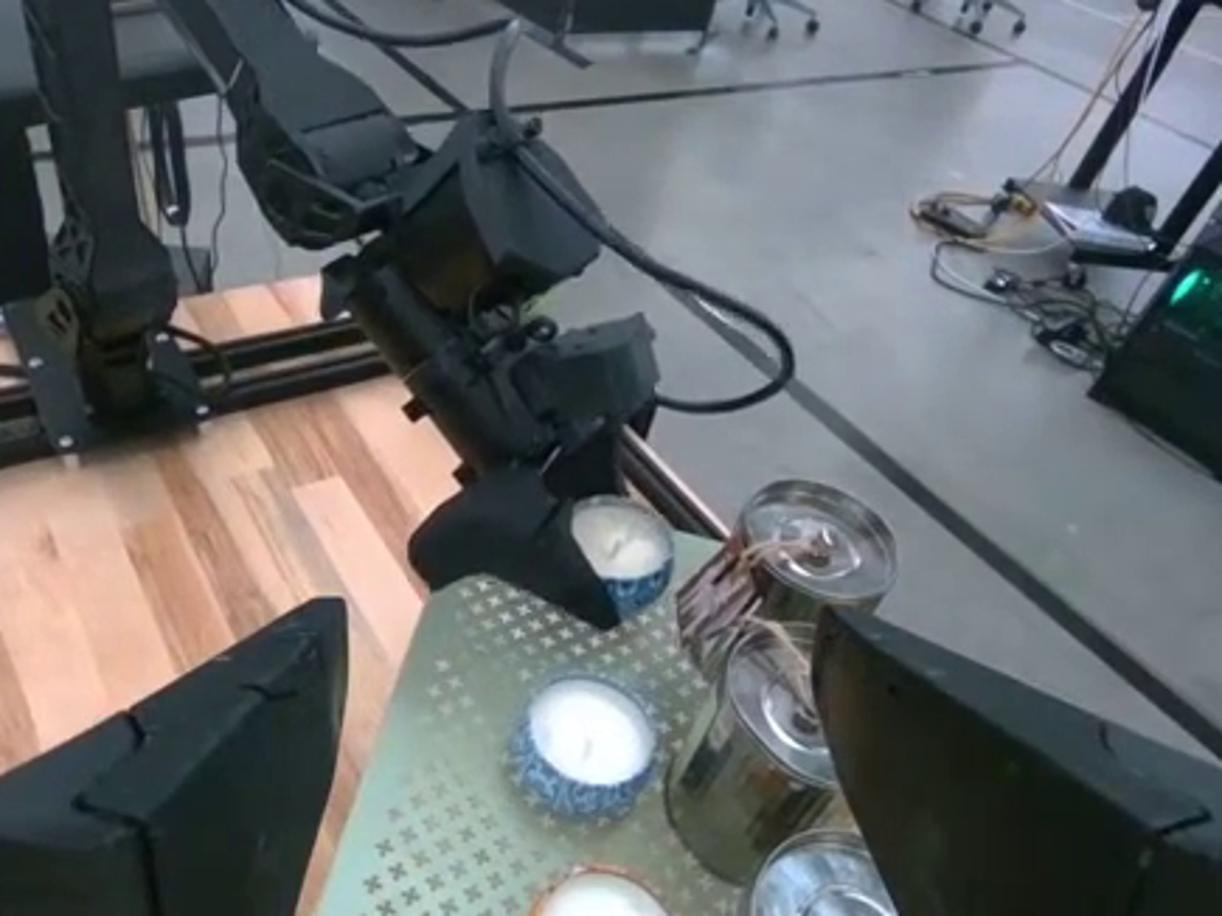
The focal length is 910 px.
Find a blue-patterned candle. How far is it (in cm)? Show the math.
Pixel: (619, 532)
Opposite edges: (598, 496), (658, 594)
Apparent size = √((658 - 598)² + (594 - 496)²) = 115 px
Actual size ≈ 5.8 cm
Depth = focal length · actual size / apparent size = 910 · 5.8 / 115 = 45.9 cm
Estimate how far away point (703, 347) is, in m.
2.606
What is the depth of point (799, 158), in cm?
370.0
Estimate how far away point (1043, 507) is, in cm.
229.7
